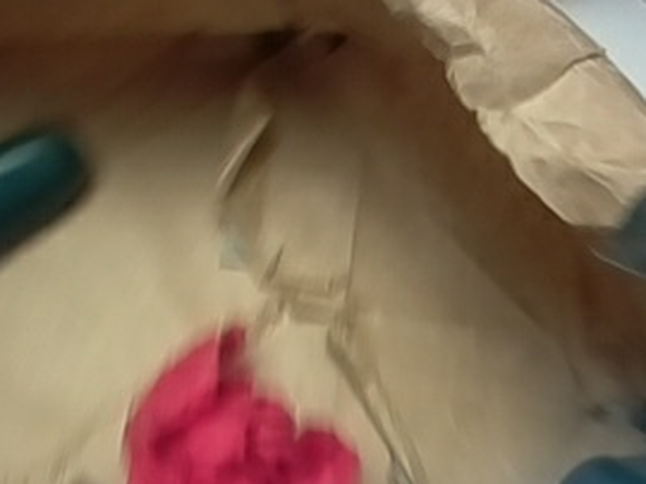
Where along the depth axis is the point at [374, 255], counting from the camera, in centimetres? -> 23.9 centimetres.
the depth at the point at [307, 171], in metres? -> 0.243 metres.
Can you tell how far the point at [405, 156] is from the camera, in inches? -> 9.7 inches.
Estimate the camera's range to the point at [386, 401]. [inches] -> 8.9 inches.
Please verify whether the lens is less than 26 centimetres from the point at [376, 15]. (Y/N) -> Y.
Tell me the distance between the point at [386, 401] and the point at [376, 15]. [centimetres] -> 10.9 centimetres.
